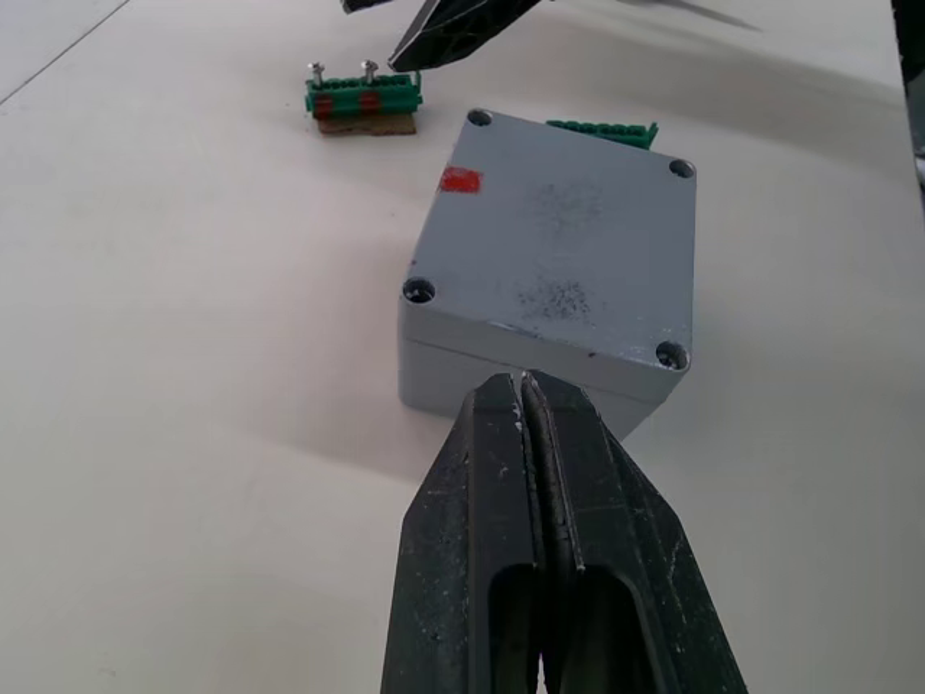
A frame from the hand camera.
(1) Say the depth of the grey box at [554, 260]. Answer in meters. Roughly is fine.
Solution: 0.13 m
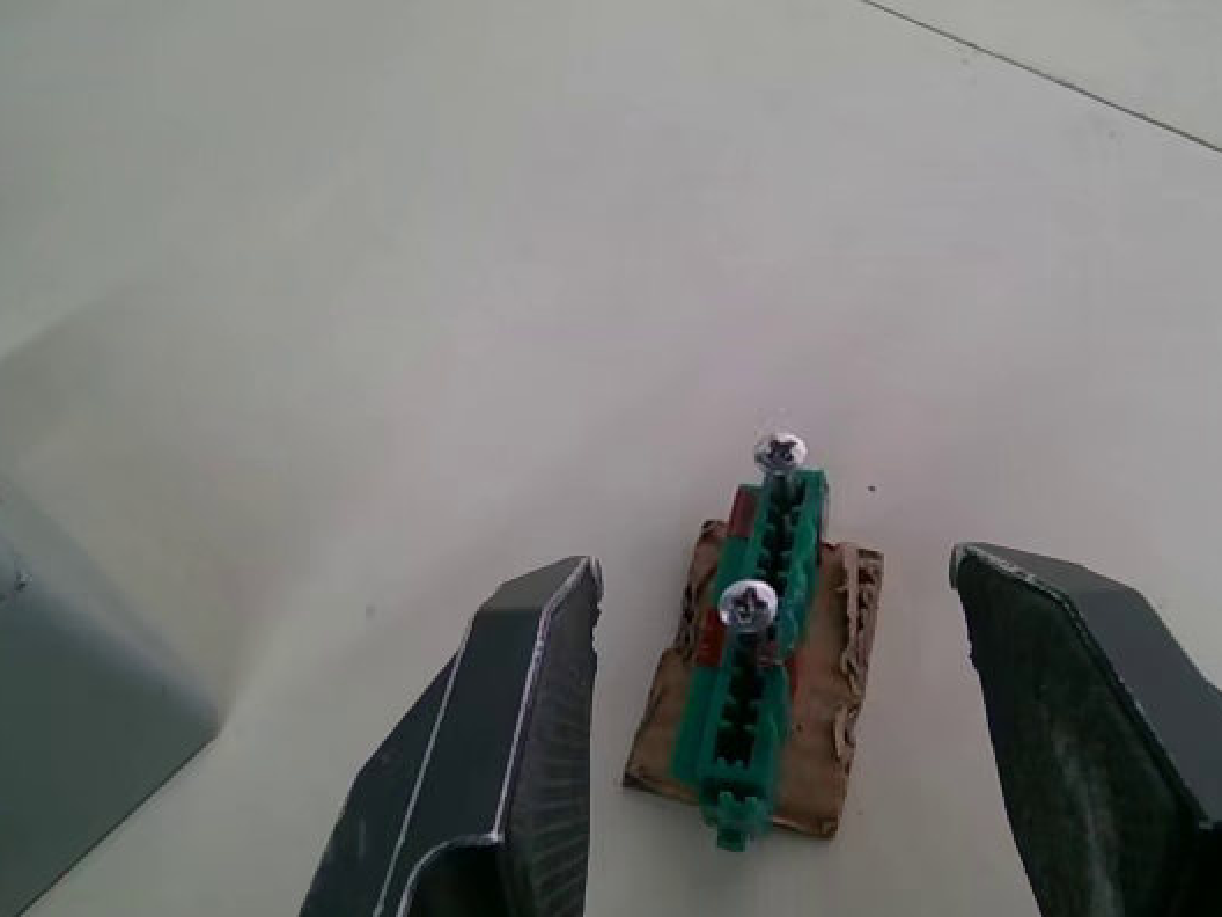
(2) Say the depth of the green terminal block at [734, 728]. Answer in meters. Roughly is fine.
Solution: 0.11 m
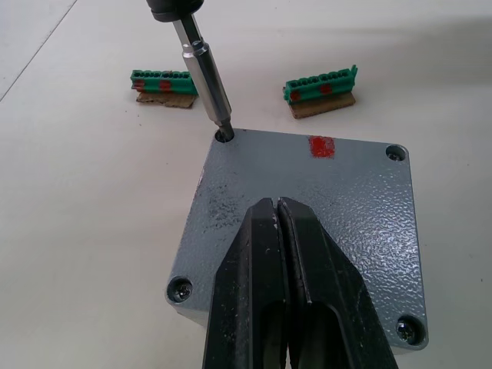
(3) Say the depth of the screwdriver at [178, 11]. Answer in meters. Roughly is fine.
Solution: 0.07 m
